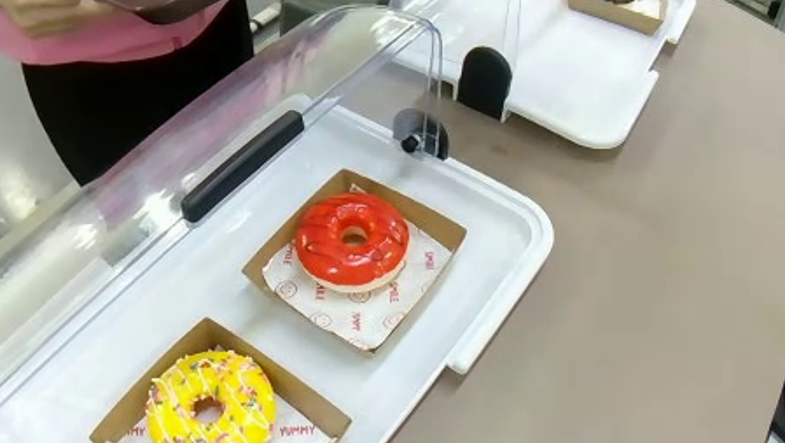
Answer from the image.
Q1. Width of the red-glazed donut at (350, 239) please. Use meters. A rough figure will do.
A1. Around 0.09 m across.

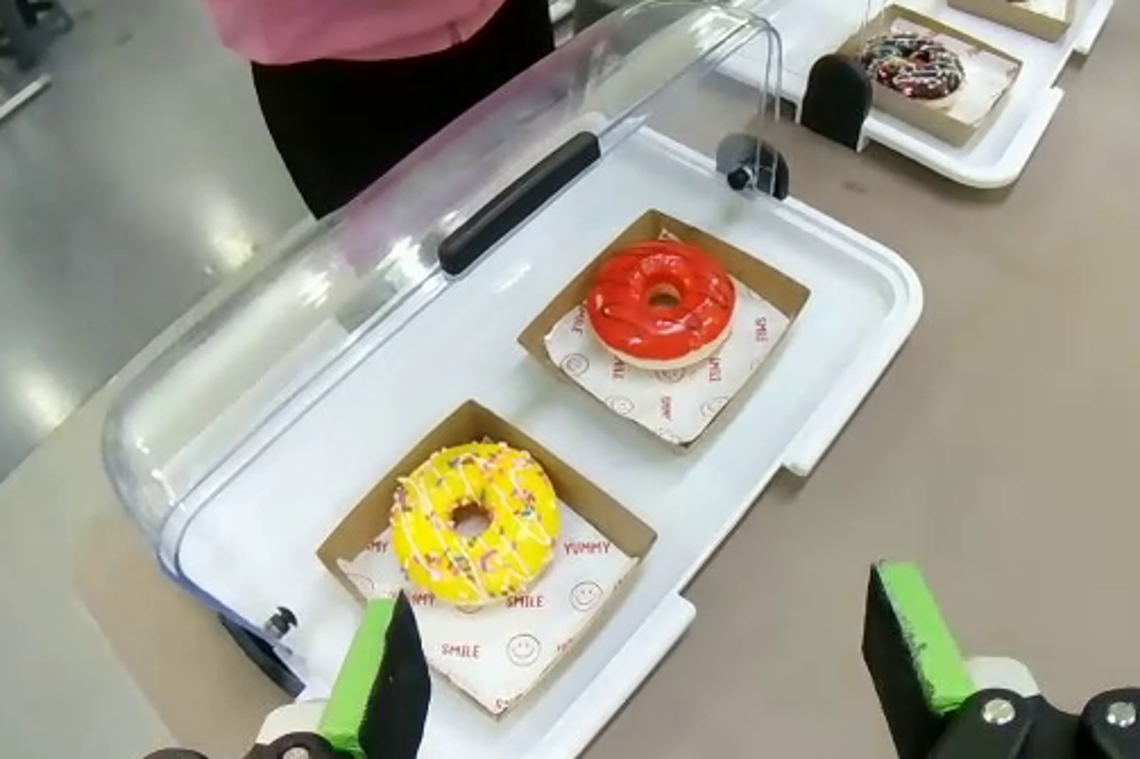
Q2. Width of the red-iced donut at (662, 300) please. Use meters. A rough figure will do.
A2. Around 0.09 m across.

